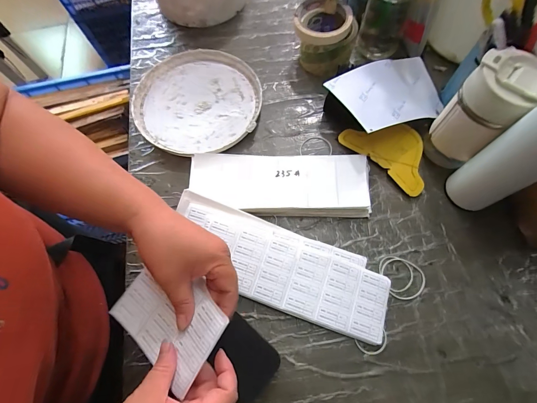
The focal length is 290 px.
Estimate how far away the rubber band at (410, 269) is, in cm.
38.4
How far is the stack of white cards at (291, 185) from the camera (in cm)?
42.7
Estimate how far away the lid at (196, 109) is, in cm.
49.8
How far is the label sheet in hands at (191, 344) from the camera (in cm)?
29.4
